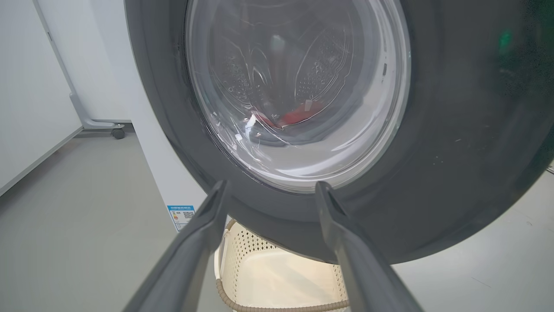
Input: Compute the depth of the point at <154, 125> in camera coordinates. Use mm. A rough figure will do. Return JSON.
Output: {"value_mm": 356}
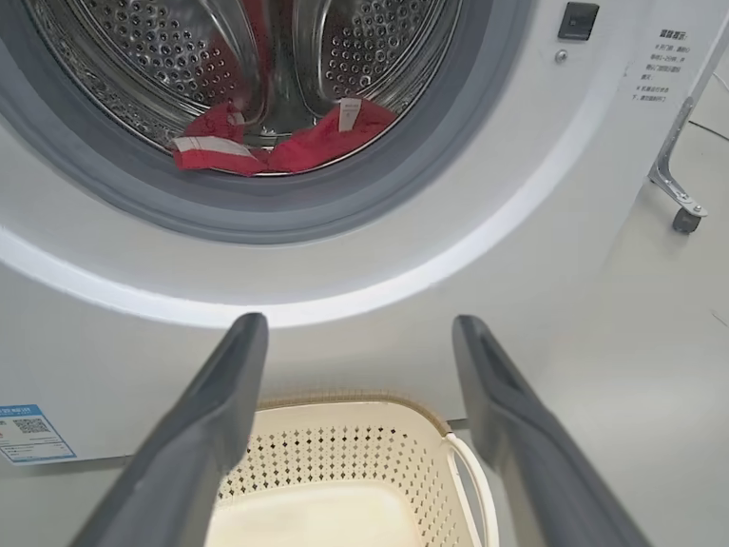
Input: Compute the depth of the point at <392, 397> in camera coordinates. Use mm. A rough figure will do. Return JSON.
Output: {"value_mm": 423}
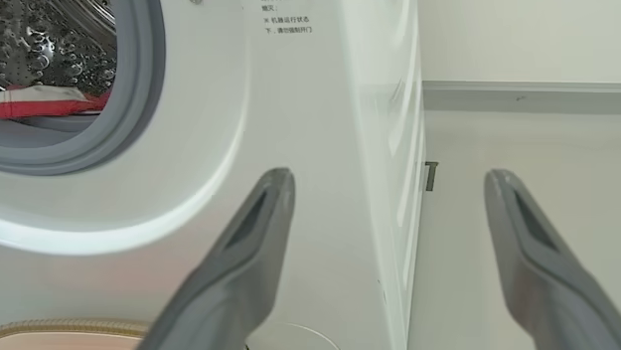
Input: Compute the depth of the point at <249, 262> in camera coordinates. Use mm. A rough figure will do. Return JSON.
Output: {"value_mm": 83}
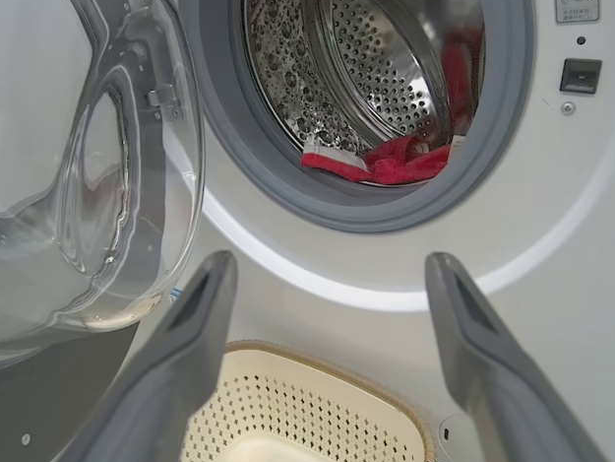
Input: Compute the depth of the point at <215, 175> in camera coordinates. Use mm. A rough figure will do. Return JSON.
Output: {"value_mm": 514}
